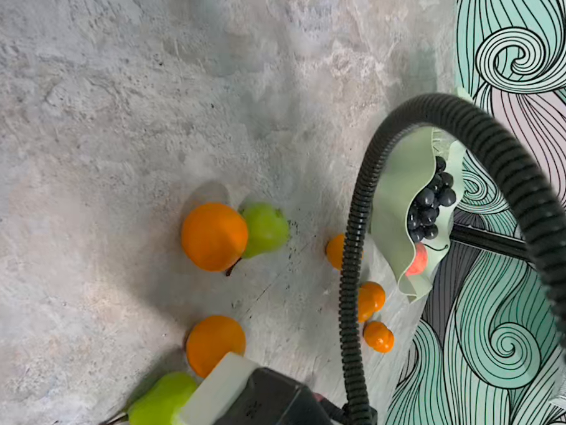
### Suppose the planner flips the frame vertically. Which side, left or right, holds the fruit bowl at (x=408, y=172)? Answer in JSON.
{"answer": "right"}

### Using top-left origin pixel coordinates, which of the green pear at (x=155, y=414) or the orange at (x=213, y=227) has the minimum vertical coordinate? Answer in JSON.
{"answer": "the orange"}

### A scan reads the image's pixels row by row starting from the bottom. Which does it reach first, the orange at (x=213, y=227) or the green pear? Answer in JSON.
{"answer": "the green pear"}

